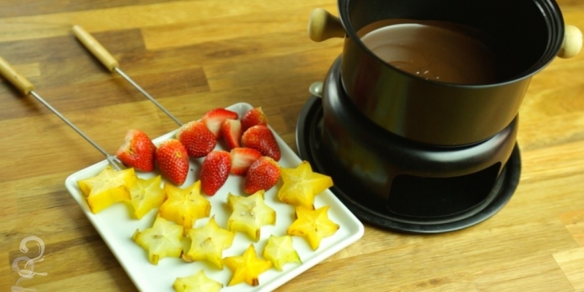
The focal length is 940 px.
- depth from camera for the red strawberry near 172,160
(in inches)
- 30.4in
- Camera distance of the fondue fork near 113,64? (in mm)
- 870mm
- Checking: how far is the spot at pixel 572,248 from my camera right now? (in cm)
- 76.8cm
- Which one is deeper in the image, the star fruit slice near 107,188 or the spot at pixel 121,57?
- the spot at pixel 121,57
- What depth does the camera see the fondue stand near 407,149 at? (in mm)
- 728mm
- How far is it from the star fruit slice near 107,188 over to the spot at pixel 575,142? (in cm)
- 41.9cm
